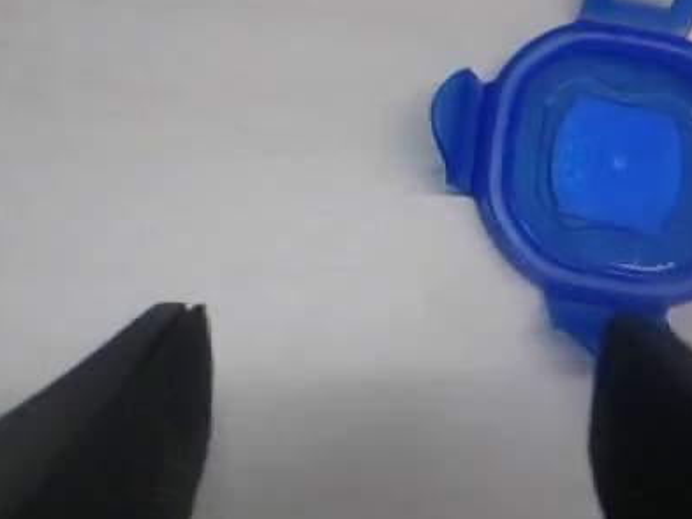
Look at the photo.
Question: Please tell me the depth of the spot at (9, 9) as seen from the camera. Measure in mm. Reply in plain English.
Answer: I'd say 244 mm.

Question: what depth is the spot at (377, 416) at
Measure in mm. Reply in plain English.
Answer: Roughly 232 mm from the viewpoint.

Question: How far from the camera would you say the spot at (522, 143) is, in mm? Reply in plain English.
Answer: The camera is 238 mm from the spot at (522, 143).

